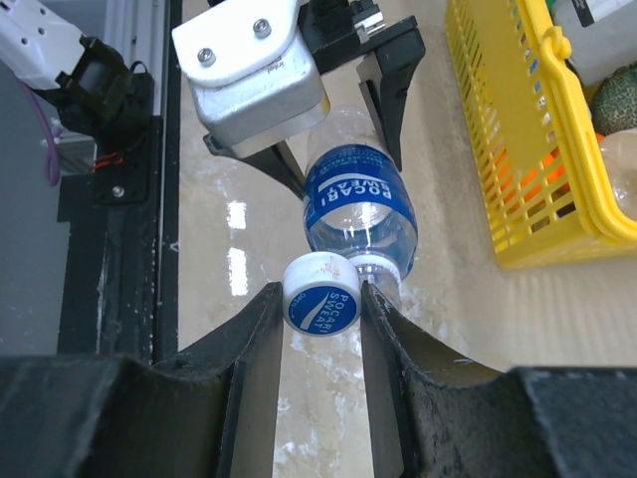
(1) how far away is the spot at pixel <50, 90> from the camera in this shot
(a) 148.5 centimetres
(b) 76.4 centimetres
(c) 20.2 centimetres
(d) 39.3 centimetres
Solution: d
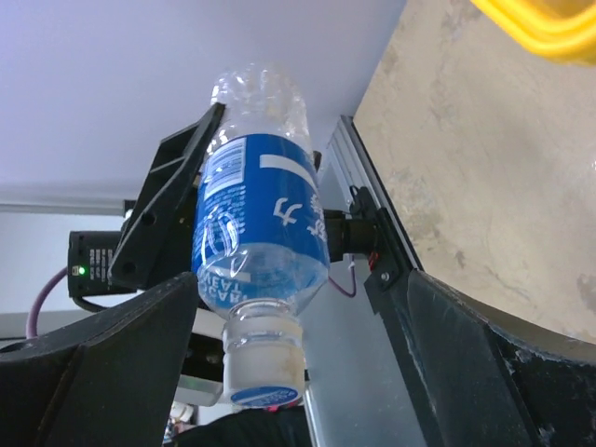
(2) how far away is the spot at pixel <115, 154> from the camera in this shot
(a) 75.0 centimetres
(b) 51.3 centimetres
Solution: a
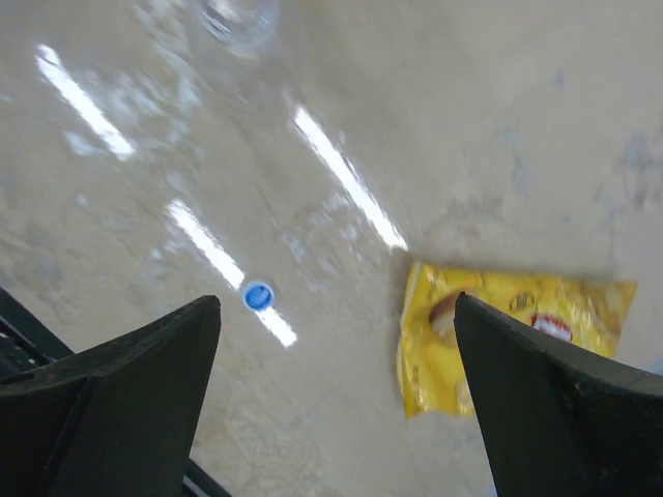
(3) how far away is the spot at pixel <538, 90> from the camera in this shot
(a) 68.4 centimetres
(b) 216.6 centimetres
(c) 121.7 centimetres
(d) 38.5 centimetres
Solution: d
